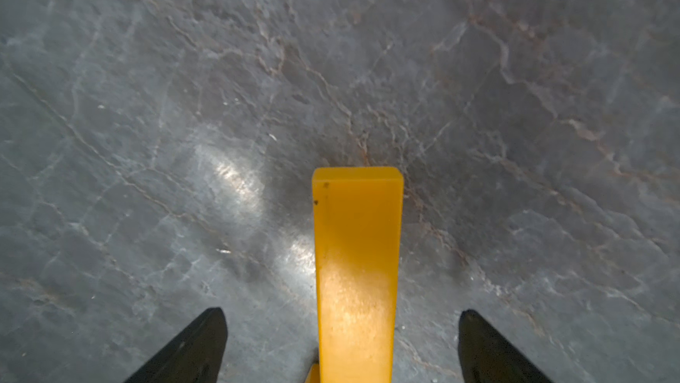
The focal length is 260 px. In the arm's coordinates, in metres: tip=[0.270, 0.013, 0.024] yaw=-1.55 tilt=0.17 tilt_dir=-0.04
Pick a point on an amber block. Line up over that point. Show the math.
Amber block: at (355, 274)
Where the gripper would land: (338, 322)
Error right in the picture ≈ 0.005 m
Error up in the picture ≈ 0.020 m
Picture right, in the arm's axes = (cos(yaw), sin(yaw)) = (cos(-1.55), sin(-1.55)) = (0.021, -1.000)
Picture up, in the arm's axes = (-sin(yaw), cos(yaw)) = (1.000, 0.021)
Move = error right × picture right + error up × picture up = 0.005 × (0.021, -1.000) + 0.020 × (1.000, 0.021) = (0.020, -0.005) m
Target = tip + move = (0.270, 0.013) + (0.020, -0.005) = (0.290, 0.008) m
Distance to move = √(0.020² + (-0.005)²) = 0.021 m
Lined up before the move (within 0.02 m)? 0.021 ≥ 0.02, so no
